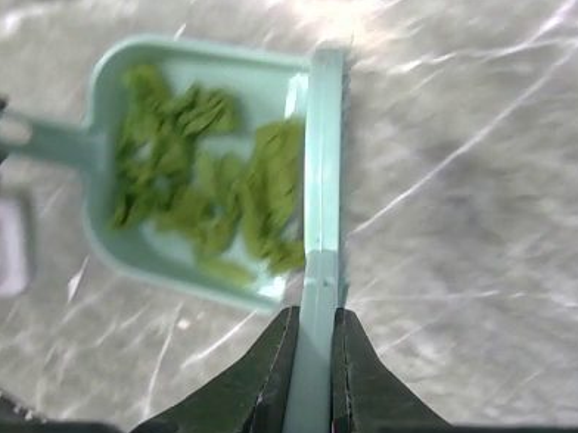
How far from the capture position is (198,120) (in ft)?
1.17

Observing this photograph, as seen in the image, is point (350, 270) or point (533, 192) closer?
point (533, 192)

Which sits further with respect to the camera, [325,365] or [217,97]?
[217,97]

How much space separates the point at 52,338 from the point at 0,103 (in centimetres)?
18.0

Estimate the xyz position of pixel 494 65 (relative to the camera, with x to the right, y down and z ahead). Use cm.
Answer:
(12.0, -8.8, 33.3)

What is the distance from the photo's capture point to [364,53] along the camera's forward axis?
0.35m

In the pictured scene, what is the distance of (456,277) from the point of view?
35.6 centimetres

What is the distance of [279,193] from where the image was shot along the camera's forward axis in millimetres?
358

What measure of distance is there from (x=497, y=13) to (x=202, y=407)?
314 millimetres

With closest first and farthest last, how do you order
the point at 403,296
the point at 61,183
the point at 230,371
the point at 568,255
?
the point at 230,371 → the point at 568,255 → the point at 403,296 → the point at 61,183

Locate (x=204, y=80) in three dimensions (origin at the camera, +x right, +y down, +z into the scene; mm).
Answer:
(-51, -83, 364)

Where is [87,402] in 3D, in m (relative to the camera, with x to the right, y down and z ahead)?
(-0.152, 0.142, 0.445)

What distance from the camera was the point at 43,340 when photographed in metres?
0.45

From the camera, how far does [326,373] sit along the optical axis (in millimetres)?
95

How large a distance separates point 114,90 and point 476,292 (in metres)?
0.25

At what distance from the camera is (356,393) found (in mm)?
85

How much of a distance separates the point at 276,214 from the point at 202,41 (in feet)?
0.39

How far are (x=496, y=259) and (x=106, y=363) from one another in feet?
0.94

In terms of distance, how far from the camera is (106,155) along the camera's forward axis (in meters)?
0.36

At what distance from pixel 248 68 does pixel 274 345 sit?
0.27m

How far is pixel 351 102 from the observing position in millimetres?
358

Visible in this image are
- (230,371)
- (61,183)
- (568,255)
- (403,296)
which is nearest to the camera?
(230,371)

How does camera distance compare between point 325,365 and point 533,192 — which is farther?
point 533,192
